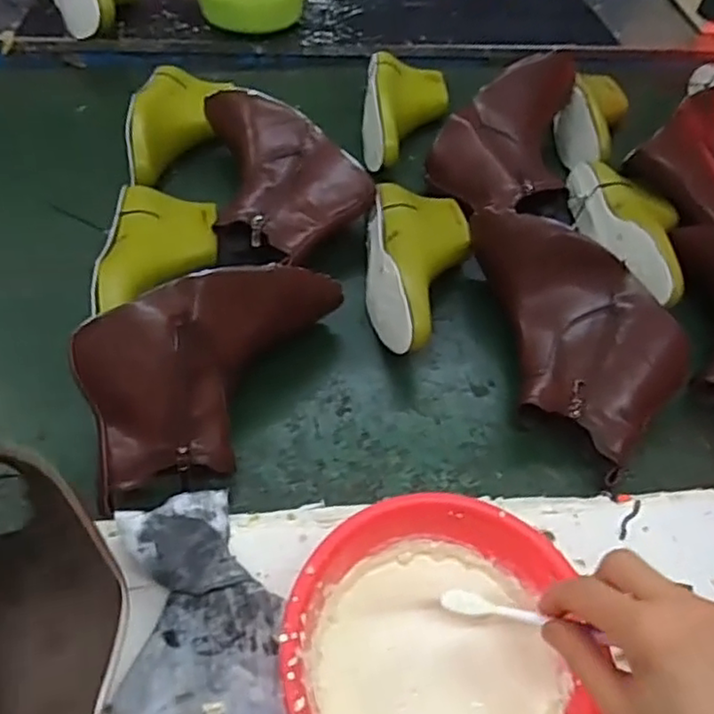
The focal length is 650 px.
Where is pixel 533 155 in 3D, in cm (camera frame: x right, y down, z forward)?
(21.2, -24.1, 77.7)

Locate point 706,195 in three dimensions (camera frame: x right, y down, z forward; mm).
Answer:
(414, -191, 766)

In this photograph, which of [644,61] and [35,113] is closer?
[35,113]

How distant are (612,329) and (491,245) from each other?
0.143 metres

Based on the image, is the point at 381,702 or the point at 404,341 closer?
the point at 381,702

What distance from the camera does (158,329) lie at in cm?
51.0

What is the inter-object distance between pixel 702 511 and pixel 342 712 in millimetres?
320

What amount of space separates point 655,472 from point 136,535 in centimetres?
44.3

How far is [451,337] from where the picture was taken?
67.3cm

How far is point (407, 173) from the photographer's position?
82.0 centimetres

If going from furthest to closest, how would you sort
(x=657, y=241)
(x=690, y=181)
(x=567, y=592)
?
(x=690, y=181) → (x=657, y=241) → (x=567, y=592)

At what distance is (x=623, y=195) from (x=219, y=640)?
0.621 metres

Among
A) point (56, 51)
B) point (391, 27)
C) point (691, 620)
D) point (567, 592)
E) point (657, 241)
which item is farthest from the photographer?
point (391, 27)

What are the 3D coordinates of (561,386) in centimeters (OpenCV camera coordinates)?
(18.3, 2.7, 58.0)

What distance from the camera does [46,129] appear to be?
832mm

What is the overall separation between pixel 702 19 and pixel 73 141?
3.260 ft

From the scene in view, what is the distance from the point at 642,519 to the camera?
51.7 centimetres

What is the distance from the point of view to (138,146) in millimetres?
743

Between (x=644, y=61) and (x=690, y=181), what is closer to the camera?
(x=690, y=181)

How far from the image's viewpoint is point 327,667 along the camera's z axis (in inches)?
16.64

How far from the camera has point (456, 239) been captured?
686 millimetres

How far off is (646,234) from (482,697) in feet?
1.562

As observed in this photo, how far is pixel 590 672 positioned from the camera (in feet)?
1.122
